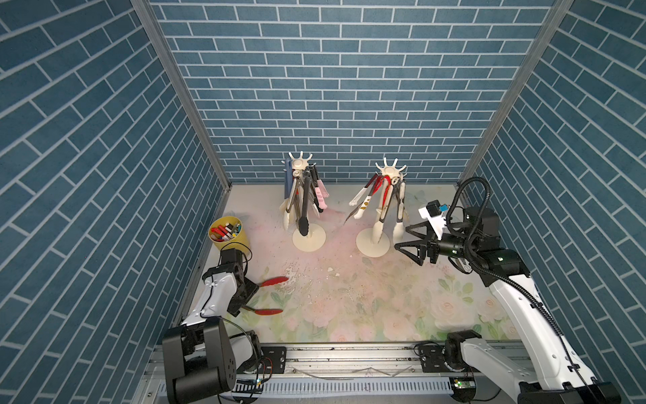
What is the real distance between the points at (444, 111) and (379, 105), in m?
0.269
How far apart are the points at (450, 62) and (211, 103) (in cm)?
87.5
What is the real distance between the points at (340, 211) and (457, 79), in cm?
67.4
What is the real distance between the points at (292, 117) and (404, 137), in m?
0.487
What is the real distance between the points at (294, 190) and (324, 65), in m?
0.451
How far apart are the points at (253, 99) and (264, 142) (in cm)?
18.5
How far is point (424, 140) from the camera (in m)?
1.076
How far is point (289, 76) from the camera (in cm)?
87.3
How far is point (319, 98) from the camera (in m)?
0.935
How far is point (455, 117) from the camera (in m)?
0.998
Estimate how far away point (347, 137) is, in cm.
106.9
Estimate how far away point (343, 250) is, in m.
0.996
